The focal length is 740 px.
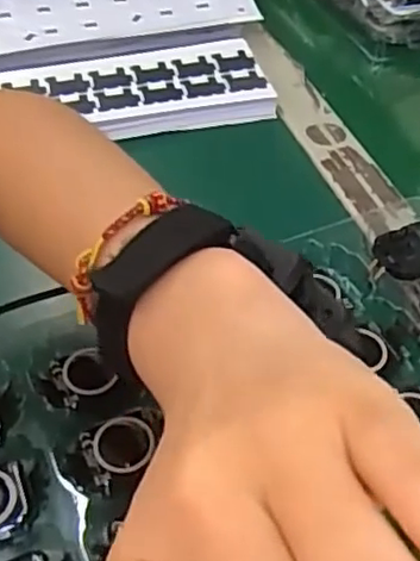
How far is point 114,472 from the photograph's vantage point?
34.2cm

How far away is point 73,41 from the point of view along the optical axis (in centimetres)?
61.0

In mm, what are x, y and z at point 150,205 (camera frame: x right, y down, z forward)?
(-20, -26, 254)

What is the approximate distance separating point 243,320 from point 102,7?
1.655 ft

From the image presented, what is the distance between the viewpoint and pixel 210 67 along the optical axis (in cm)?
58.6

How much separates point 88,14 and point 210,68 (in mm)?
126

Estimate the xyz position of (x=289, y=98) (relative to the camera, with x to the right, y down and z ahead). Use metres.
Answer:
(0.063, -0.145, 0.580)

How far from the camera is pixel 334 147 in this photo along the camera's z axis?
52.8 cm

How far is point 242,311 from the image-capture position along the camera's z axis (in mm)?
208

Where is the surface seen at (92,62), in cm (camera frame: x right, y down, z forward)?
(-9.2, -17.1, 57.8)

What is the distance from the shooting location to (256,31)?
0.631 meters

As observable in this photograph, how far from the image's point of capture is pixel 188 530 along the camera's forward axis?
0.469ft

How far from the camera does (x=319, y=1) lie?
739mm

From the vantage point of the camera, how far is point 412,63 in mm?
662
